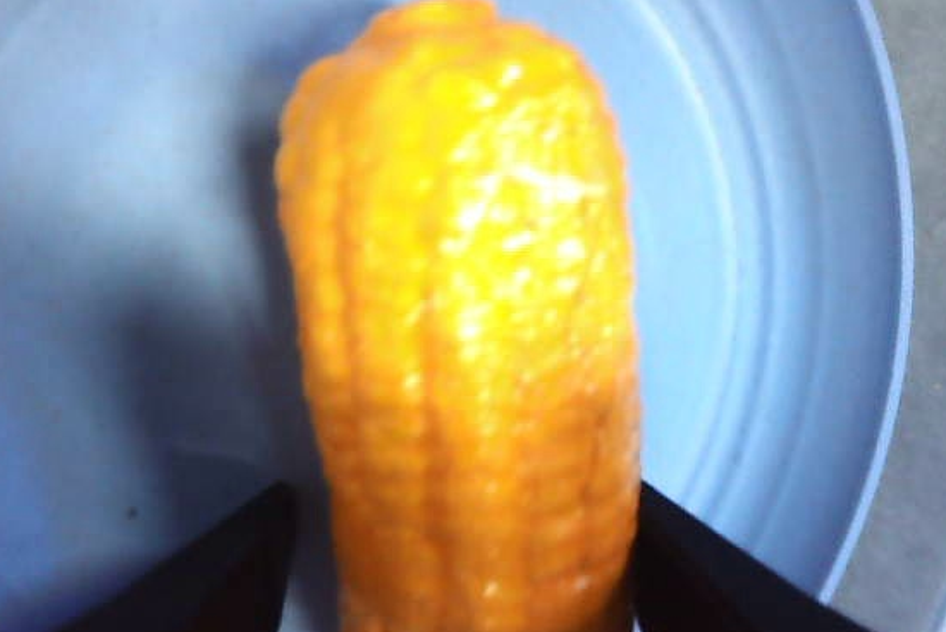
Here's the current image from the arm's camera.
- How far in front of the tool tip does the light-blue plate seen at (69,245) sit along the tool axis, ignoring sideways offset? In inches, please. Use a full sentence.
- The light-blue plate seen at (69,245) lies ahead of the gripper tips, along the gripper axis, by 0.2 in.
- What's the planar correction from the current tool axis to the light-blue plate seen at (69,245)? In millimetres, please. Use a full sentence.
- Aligning the claw with the light-blue plate seen at (69,245) in the gripper frame takes 58 mm left and 40 mm up.
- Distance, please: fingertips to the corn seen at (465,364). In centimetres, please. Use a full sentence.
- The distance from the fingertips to the corn seen at (465,364) is 4.3 cm.
